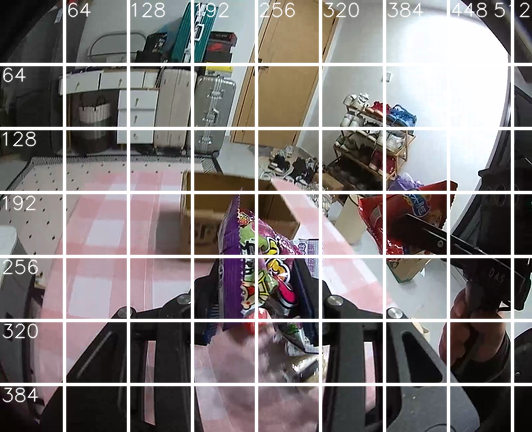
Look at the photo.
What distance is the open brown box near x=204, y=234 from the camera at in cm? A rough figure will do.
44 centimetres
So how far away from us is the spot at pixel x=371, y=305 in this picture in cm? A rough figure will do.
48 centimetres
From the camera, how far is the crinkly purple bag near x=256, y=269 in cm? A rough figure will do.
10 centimetres
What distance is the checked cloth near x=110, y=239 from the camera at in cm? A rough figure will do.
41 centimetres
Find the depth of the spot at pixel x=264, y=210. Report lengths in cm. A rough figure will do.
62 centimetres
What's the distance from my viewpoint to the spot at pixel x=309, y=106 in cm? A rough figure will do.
321 centimetres
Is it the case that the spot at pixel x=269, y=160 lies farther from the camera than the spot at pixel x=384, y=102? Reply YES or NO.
YES
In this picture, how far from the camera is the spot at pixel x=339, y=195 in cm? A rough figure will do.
249 centimetres
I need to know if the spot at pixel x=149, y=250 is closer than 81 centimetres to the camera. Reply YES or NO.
YES
